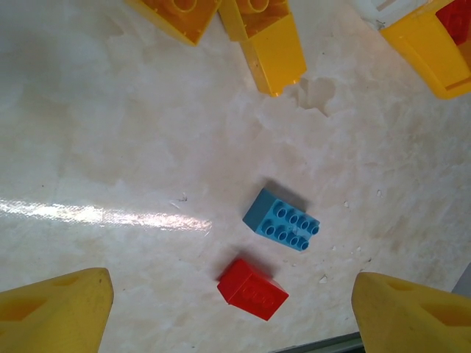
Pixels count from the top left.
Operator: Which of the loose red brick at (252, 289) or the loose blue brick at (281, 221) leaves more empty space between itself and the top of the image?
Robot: The loose red brick
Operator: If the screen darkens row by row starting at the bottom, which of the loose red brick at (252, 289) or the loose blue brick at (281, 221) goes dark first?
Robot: The loose red brick
